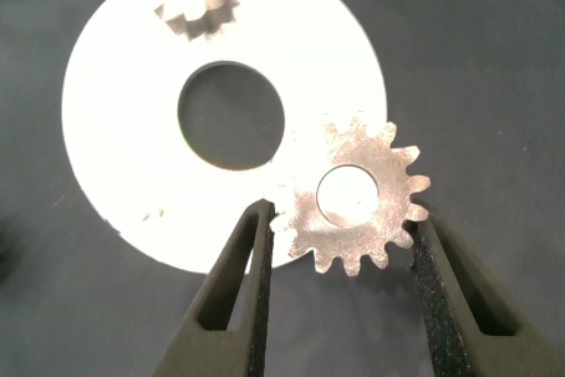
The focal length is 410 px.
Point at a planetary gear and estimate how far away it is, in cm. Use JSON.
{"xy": [351, 148], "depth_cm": 10.4}
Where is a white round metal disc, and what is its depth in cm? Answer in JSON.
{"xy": [172, 199], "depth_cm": 17.9}
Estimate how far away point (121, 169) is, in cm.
17.6
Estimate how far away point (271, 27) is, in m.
0.175
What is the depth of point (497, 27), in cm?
19.4
